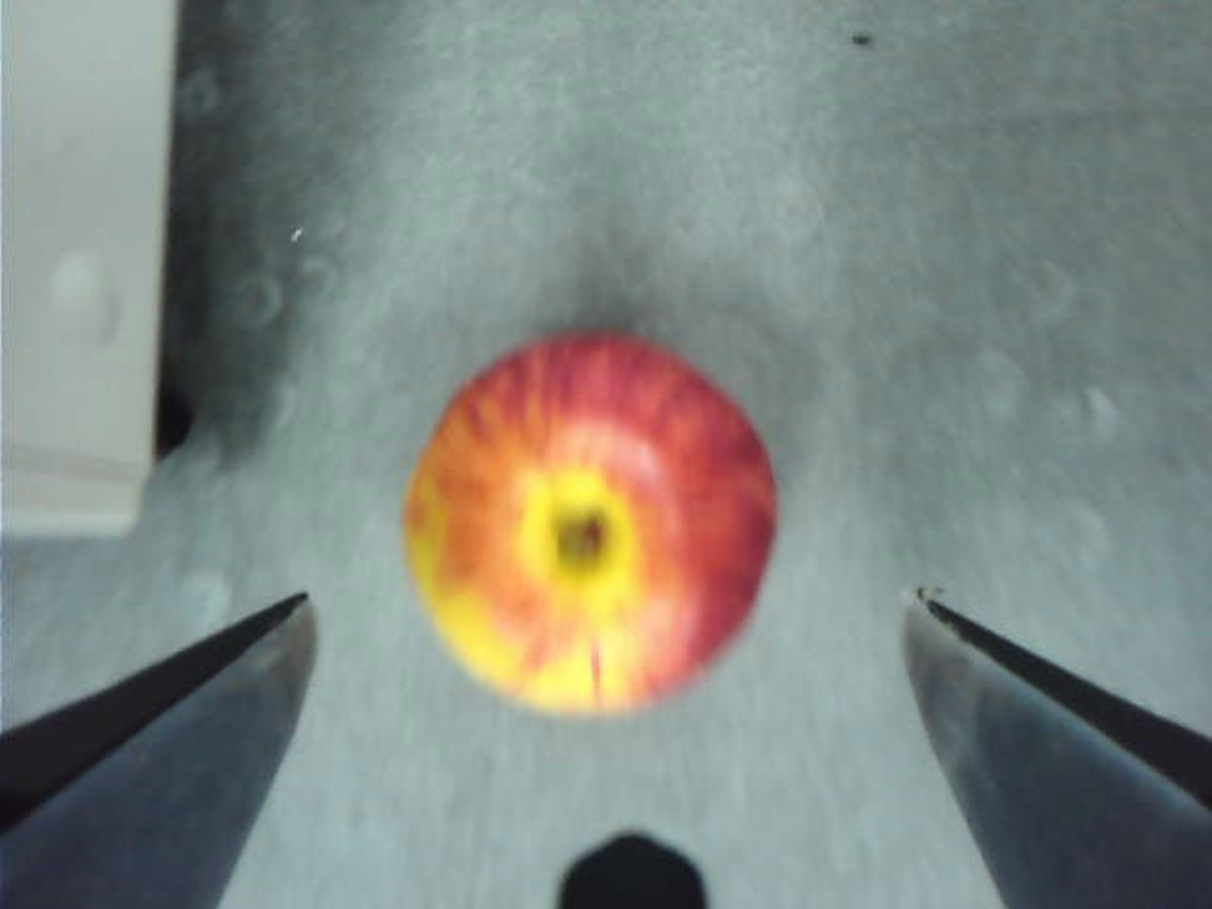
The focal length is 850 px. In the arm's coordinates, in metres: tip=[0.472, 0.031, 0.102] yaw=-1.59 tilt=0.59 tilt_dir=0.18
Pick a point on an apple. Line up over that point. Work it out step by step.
Apple: pixel (591, 521)
Spot straight below the gripper: (636, 618)
Offset right in the image ≈ -0.008 m
Offset up in the image ≈ 0.018 m
Image right, in the arm's axes = (cos(yaw), sin(yaw)) = (cos(-1.59), sin(-1.59)) = (-0.019, -1.000)
Image up, in the arm's axes = (-sin(yaw), cos(yaw)) = (1.000, -0.019)
Move = offset right × image right + offset up × image up = -0.008 × (-0.019, -1.000) + 0.018 × (1.000, -0.019) = (0.018, 0.008) m
Goal = tip + move = (0.472, 0.031) + (0.018, 0.008) = (0.490, 0.039) m
Length of the move = √(0.018² + 0.008²) = 0.01970 m
Already lined up (within 0.02 m)? 0.01970 < 0.02, so yes
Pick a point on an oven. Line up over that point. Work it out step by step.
Oven: pixel (76, 266)
Spot straight below the gripper: (636, 618)
Offset right in the image ≈ -0.115 m
Offset up in the image ≈ 0.070 m
Image right, in the arm's axes = (cos(yaw), sin(yaw)) = (cos(-1.59), sin(-1.59)) = (-0.019, -1.000)
Image up, in the arm's axes = (-sin(yaw), cos(yaw)) = (1.000, -0.019)
Move = offset right × image right + offset up × image up = -0.115 × (-0.019, -1.000) + 0.070 × (1.000, -0.019) = (0.072, 0.114) m
Goal = tip + move = (0.472, 0.031) + (0.072, 0.114) = (0.544, 0.145) m
Length of the move = √(0.072² + 0.114²) = 0.135 m
Already lined up (within 0.02 m)? 0.135 ≥ 0.02, so no
